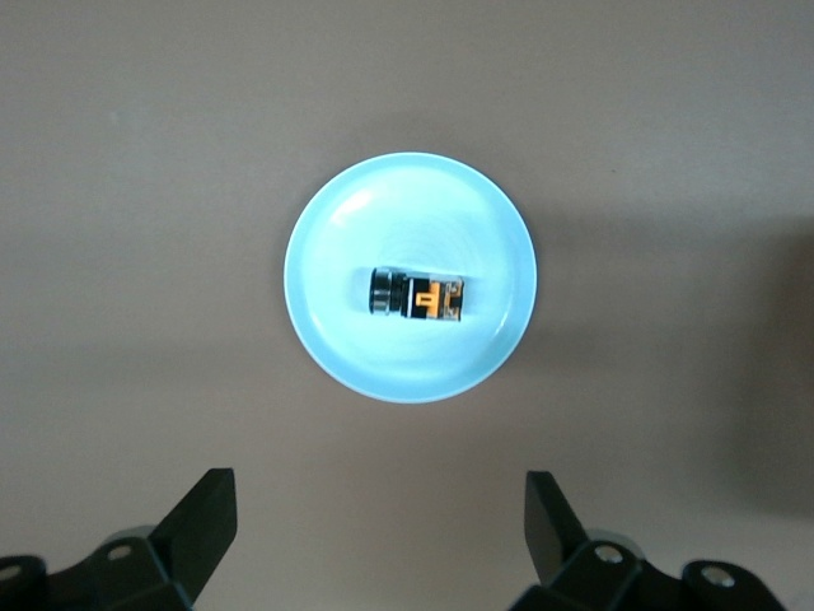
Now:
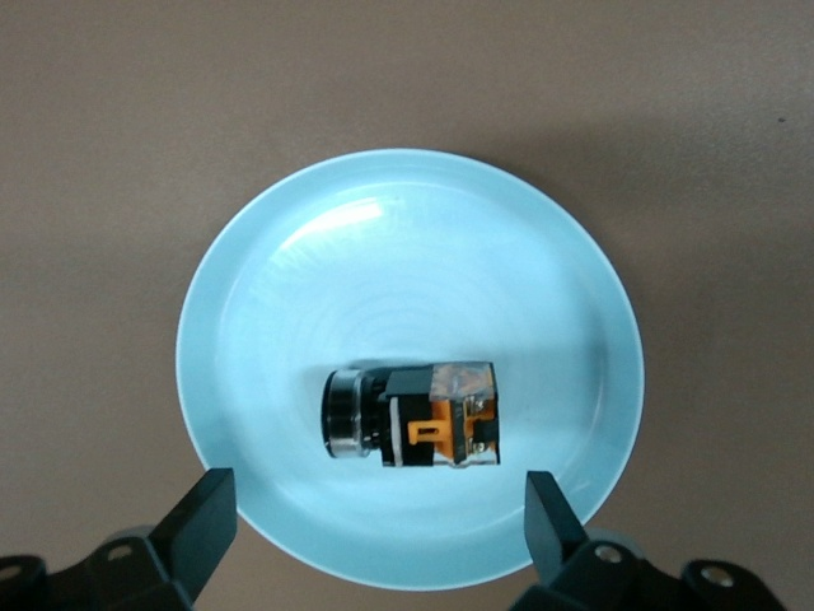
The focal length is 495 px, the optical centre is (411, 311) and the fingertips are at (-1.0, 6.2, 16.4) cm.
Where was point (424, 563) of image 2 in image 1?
[411, 385]
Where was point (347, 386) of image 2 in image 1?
[384, 275]
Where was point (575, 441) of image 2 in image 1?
[500, 315]
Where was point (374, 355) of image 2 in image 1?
[395, 265]
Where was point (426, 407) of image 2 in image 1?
[427, 285]
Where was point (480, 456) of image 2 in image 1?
[450, 316]
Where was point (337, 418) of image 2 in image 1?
[378, 291]
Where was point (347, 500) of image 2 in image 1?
[374, 342]
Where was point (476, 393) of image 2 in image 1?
[453, 281]
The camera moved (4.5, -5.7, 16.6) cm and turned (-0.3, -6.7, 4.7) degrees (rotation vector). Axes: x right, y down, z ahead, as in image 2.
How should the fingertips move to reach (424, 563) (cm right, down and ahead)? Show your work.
In image 1: (411, 385)
Lens distortion: small
Corrected for the turn = (411, 385) rotated by (0.3, 6.7, -4.7) degrees = (475, 380)
Parallax in y = 380 − 563 = -183 px
Pixels from centre = 380 − 311 = 69 px
Depth = (focal length × move down − pixels from centre × move ahead) ÷ parallax = (495 × (-5.7) − 69 × 16.6) ÷ (-183) = (-2821.5 − 1145.4) ÷ (-183) = -3966.9 ÷ (-183) = 21.7 cm
Right of the camera ≈ 0.6 cm
Down from the camera ≈ 11.2 cm
Offset = (right, down, depth) − fingertips = (0.6, 11.2, 21.7) − (-1.0, 6.2, 16.4) = (1.6, 5.0, 5.3) cm
Between the fingers? no
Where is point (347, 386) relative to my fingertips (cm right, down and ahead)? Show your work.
In image 1: (384, 275)
Lens distortion: small
Corrected for the turn = (384, 275) rotated by (0.3, 6.7, -4.7) degrees = (439, 272)
Parallax in y = 272 − 386 = -114 px
Pixels from centre = 272 − 311 = -39 px
Depth = (focal length × move down − pixels from centre × move ahead) ÷ parallax = (495 × (-5.7) − (-39) × 16.6) ÷ (-114) = (-2821.5 − (-647.4)) ÷ (-114) = -2174.1 ÷ (-114) = 19.1 cm
Right of the camera = (x − centre x) × depth ÷ focal length = (347 − 411) × 19.1 ÷ 495 = -2.5 cm
Down from the camera = (y − centre y) × depth ÷ focal length = (386 − 311) × 19.1 ÷ 495 = 2.9 cm
Offset = (right, down, depth) − fingertips = (-2.5, 2.9, 19.1) − (-1.0, 6.2, 16.4) = (-1.5, -3.3, 2.7) cm
Between the fingers? no
